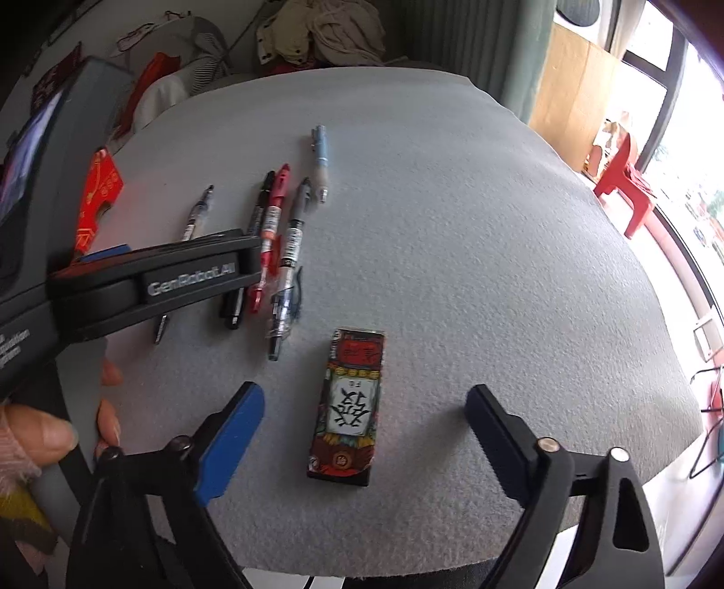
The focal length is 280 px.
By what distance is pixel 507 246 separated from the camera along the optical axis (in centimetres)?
16.8

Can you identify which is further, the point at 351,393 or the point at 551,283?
the point at 551,283

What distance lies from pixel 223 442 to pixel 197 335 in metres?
0.080

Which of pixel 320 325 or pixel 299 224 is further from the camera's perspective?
pixel 299 224

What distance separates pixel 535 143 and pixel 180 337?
1.422 feet

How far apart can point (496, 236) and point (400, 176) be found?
0.089 meters

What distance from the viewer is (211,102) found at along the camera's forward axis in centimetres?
37.7

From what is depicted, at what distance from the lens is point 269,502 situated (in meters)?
0.092

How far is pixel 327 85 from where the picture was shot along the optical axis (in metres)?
0.363

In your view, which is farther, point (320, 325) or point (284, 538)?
point (320, 325)

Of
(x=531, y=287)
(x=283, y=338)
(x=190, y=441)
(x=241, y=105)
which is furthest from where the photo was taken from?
(x=241, y=105)

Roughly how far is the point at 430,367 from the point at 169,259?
117 mm

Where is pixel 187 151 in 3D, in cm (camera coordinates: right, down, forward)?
(-22.0, -19.7, 25.3)

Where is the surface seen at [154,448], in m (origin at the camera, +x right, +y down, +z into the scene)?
(-0.105, 0.070, 0.098)

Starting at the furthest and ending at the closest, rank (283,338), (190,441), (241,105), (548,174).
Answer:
(241,105) > (548,174) > (283,338) > (190,441)

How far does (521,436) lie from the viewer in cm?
7.2

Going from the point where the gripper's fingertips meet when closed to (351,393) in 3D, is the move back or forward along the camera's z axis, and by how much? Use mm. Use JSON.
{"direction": "back", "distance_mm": 20}

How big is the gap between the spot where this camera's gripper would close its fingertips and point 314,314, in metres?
0.045

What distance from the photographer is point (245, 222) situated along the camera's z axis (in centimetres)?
17.6

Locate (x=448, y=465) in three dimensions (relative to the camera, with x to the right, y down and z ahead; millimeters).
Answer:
(36, 66, 102)

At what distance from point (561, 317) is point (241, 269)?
0.574ft

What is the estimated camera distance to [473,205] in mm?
188

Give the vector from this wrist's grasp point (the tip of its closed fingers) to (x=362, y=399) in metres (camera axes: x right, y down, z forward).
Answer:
(-0.002, -0.001, -0.021)

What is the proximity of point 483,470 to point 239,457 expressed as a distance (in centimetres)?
10.0

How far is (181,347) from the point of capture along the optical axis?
0.419 ft

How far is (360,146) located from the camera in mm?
231

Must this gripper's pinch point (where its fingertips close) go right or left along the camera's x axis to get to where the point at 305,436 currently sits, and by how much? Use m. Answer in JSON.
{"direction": "left", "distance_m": 0.026}
